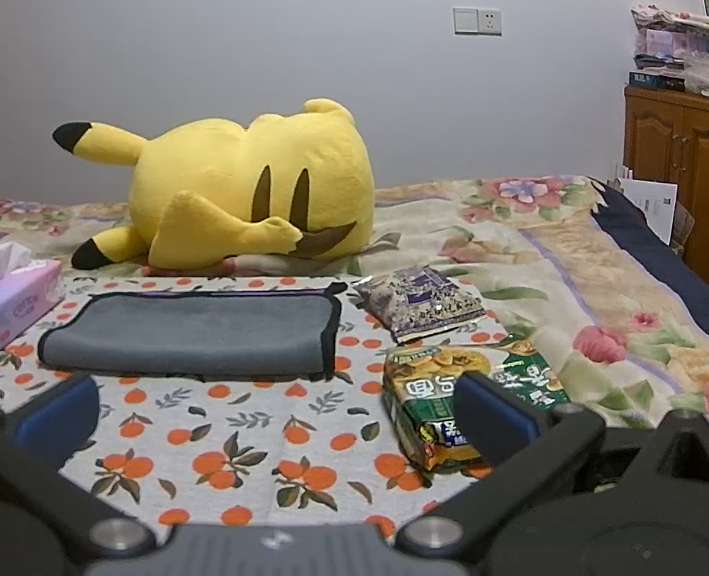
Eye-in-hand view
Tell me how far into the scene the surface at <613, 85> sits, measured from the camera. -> 1.73 m
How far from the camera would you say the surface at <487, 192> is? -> 1.09 m
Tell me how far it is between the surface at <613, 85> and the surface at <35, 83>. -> 2.17 m
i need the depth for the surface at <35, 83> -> 1.64 m
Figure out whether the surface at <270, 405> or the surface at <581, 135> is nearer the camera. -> the surface at <270, 405>
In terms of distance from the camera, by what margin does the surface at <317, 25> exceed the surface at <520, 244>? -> 0.76 m
